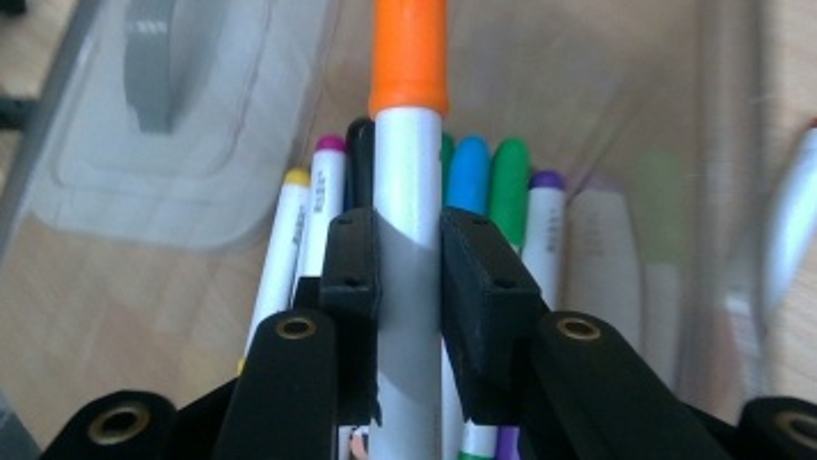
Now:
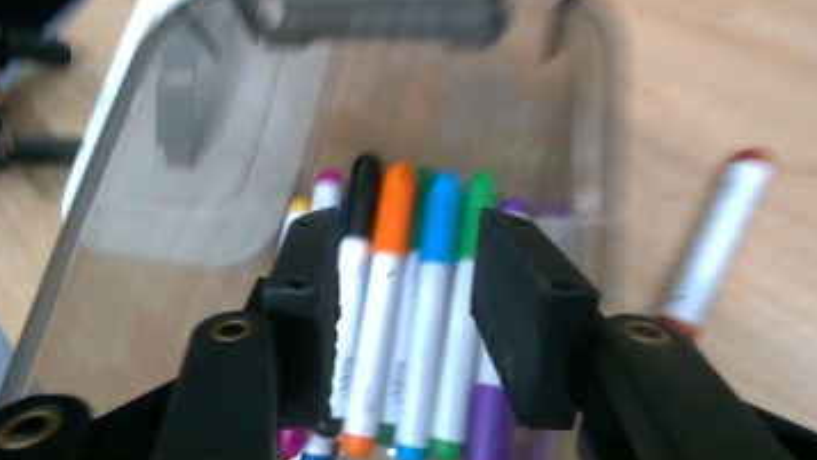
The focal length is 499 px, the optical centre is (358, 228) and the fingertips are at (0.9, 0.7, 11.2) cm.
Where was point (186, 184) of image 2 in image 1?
[163, 151]
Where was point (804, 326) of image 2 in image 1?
out of view
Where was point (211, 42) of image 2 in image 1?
out of view
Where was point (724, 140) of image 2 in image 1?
[798, 103]
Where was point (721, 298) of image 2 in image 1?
[794, 288]
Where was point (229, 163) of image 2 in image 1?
[214, 127]
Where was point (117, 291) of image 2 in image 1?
[83, 272]
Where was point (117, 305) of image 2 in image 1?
[83, 288]
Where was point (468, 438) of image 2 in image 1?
[497, 452]
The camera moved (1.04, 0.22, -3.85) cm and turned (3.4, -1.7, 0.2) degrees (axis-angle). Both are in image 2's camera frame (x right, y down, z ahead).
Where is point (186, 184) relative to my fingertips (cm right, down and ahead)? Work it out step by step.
Same point in image 1: (163, 151)
Lens distortion: small
Without the rotation = (163, 151) rotated by (-3.4, 1.7, -0.2) degrees = (181, 182)
Shift in x = 181 − 186 = -5 px, too small to triangulate
Depth by eye ≈ 31.4 cm
Right of the camera = (x − centre x) × depth / focal length = (186 − 358) × 31.4 / 499 = -10.8 cm
Down from the camera = (y − centre y) × depth / focal length = (184 − 228) × 31.4 / 499 = -2.8 cm
Offset = (right, down, depth) − fingertips = (-10.8, -2.8, 31.4) − (0.9, 0.7, 11.2) = (-11.7, -3.5, 20.2) cm
Is that point where the fingertips would close? no
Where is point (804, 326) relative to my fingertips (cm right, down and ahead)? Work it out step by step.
Same point in image 1: out of view, so can't triangulate
Depth by eye ≈ 20.8 cm
Right of the camera ≈ 18.8 cm
Down from the camera ≈ 4.1 cm
Offset = (right, down, depth) − fingertips = (18.8, 4.1, 20.8) − (0.9, 0.7, 11.2) = (17.9, 3.4, 9.6) cm
Is that point where the fingertips would close? no
